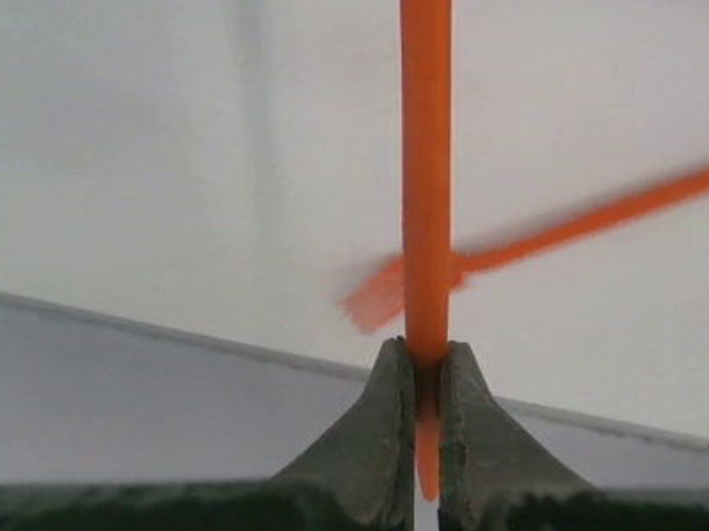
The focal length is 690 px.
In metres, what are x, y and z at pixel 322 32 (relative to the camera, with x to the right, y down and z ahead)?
(-0.010, -0.073, 0.219)

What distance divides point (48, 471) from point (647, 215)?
289mm

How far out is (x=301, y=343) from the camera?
31.5cm

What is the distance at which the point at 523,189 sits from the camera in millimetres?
235

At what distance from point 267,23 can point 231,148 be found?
5.1 cm

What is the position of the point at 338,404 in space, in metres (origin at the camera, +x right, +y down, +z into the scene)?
(-0.008, 0.074, 0.375)

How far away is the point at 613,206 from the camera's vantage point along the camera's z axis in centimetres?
22.6

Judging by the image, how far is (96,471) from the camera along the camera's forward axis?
1.115 ft

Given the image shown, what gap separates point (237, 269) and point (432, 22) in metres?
0.21

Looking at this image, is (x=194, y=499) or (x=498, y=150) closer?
(x=194, y=499)

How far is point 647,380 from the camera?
27.6cm

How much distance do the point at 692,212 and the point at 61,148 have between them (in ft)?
0.77

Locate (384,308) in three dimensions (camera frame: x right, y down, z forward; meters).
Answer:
(0.013, 0.017, 0.283)

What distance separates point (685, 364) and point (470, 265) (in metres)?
0.10

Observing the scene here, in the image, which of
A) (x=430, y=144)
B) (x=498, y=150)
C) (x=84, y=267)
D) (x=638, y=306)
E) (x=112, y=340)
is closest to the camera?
(x=430, y=144)

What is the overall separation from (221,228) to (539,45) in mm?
144

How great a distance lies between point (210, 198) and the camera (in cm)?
27.4

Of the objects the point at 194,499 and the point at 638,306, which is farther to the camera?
the point at 638,306

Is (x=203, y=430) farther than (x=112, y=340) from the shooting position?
No

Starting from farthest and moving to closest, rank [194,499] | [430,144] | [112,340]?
[112,340] → [430,144] → [194,499]

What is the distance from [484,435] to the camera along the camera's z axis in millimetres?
91

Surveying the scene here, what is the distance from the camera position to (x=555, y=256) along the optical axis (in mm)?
249

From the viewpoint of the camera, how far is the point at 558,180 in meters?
0.23
